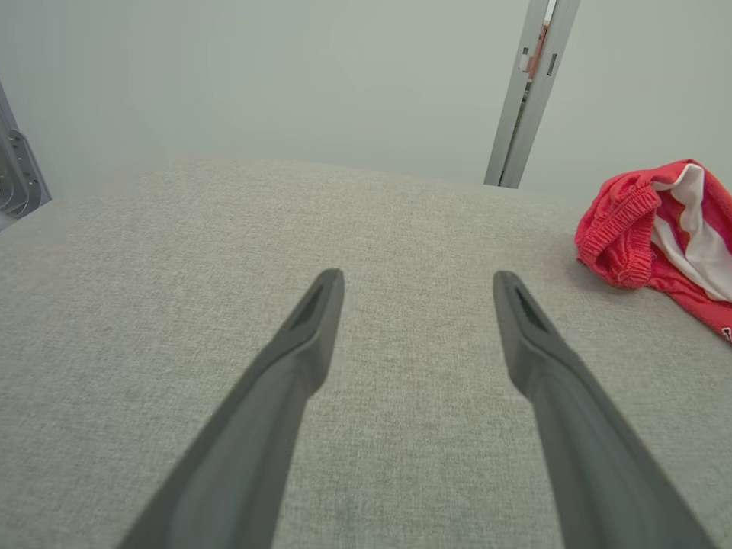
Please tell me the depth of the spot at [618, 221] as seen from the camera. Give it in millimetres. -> 240 mm
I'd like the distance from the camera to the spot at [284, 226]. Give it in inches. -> 12.7 in
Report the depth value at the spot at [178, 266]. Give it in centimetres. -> 27.9 cm
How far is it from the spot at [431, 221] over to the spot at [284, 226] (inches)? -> 5.2 in
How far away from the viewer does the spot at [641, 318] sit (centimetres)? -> 25.1 cm
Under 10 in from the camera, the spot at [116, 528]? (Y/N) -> Y
